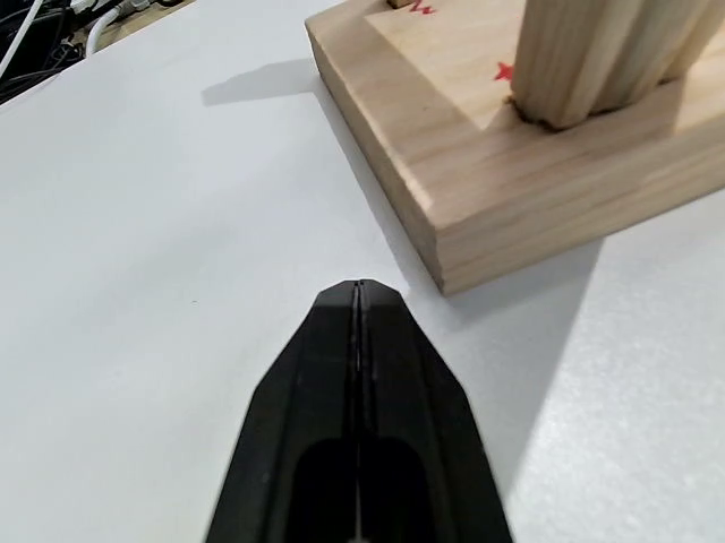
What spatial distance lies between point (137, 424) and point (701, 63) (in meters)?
0.178

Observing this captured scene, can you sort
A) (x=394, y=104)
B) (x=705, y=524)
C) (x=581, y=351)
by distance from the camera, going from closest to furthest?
1. (x=705, y=524)
2. (x=581, y=351)
3. (x=394, y=104)

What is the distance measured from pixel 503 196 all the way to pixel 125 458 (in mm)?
116

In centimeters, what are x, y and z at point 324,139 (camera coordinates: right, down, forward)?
(-1.6, -6.2, 15.2)

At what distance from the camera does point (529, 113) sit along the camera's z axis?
0.091 metres

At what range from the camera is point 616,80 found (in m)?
0.078

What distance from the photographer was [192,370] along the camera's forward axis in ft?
0.331

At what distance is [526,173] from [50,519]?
14.7 cm

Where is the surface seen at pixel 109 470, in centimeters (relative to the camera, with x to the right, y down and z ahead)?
(-6.5, 5.0, 9.0)

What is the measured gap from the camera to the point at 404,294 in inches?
3.99

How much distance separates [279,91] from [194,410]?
0.543ft

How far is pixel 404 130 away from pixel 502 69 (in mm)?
37

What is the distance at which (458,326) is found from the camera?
9.3 cm

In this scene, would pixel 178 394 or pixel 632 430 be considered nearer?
pixel 632 430

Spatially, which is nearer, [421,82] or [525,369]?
[525,369]

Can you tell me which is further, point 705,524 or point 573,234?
point 573,234

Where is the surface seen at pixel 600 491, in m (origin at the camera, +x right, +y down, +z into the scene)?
(0.049, 0.043, 0.069)

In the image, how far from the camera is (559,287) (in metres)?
0.092

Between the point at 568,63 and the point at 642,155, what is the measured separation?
1.09 inches

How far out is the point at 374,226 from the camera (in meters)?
0.117

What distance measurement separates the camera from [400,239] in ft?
0.370

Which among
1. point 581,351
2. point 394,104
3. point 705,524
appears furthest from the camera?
point 394,104

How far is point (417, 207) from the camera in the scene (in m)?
0.088
